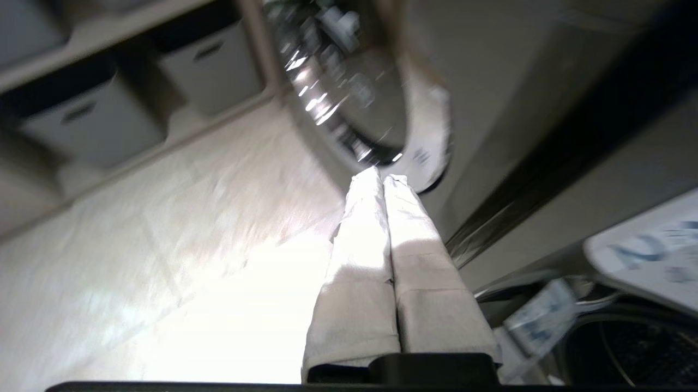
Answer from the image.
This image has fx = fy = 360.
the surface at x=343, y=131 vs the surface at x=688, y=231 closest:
The surface at x=688, y=231.
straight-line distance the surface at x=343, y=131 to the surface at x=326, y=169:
45cm.
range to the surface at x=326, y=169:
112cm.
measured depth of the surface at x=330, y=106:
69cm.
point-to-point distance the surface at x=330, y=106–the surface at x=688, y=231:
56cm.
